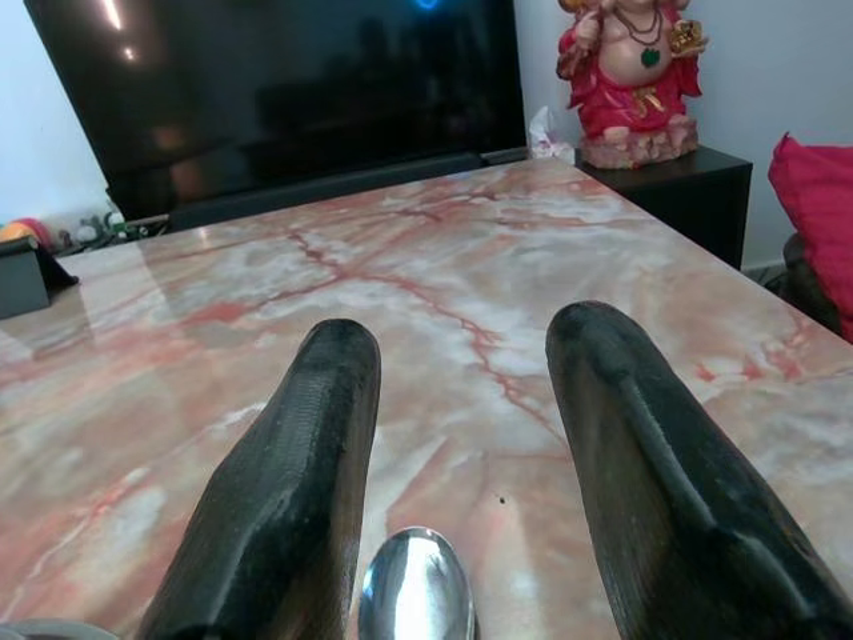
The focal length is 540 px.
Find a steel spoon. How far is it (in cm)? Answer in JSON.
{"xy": [415, 587], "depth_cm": 17.8}
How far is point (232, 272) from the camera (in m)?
0.572
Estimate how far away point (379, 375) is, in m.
0.106
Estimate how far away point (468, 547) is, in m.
0.214
